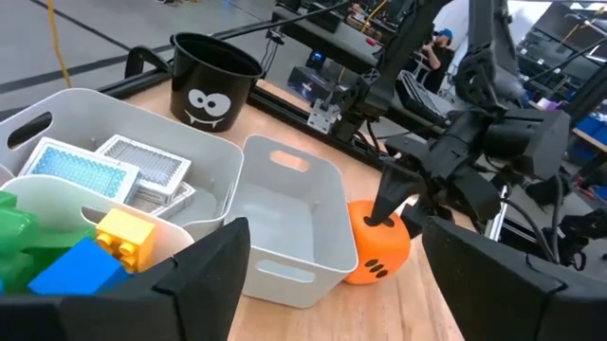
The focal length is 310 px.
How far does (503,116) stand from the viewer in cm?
36.4

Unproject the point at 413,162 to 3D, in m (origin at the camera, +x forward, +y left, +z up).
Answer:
(0.360, -0.126, 0.013)

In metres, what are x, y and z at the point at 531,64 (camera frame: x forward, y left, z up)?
(4.874, -3.617, 1.748)

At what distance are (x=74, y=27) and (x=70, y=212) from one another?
2923 mm

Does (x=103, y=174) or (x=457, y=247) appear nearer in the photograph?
(x=457, y=247)

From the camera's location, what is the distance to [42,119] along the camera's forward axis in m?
0.303

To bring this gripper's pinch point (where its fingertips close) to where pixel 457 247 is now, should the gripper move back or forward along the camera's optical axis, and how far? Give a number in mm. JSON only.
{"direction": "back", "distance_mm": 25}

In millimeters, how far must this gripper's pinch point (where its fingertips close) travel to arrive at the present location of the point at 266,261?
201

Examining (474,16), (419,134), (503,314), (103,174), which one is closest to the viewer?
(503,314)

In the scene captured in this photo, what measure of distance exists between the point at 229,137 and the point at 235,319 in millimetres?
321

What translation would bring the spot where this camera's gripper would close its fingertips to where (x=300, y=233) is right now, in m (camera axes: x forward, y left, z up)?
(0.311, 0.018, -0.063)

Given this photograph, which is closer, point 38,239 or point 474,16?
point 38,239

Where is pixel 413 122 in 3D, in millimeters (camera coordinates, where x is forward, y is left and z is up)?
(987, -344, 164)

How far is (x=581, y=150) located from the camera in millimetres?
3926

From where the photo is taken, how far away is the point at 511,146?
33.6 centimetres

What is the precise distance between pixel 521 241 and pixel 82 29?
10.275 feet

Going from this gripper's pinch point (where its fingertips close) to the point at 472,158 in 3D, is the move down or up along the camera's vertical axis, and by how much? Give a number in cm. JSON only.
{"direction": "up", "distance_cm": 3.8}

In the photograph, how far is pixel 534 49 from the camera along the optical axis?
4790 mm

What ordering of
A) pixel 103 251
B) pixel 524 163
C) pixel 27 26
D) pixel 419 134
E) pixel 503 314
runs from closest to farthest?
pixel 503 314 → pixel 103 251 → pixel 524 163 → pixel 419 134 → pixel 27 26

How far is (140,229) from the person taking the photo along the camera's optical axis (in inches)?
8.63

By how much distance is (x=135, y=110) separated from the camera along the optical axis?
352 millimetres

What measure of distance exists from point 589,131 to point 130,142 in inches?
198.56

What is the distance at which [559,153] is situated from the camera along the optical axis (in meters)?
0.330

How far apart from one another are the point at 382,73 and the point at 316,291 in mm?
441

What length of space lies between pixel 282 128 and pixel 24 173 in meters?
0.445

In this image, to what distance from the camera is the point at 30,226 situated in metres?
0.193

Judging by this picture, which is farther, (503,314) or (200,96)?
(200,96)
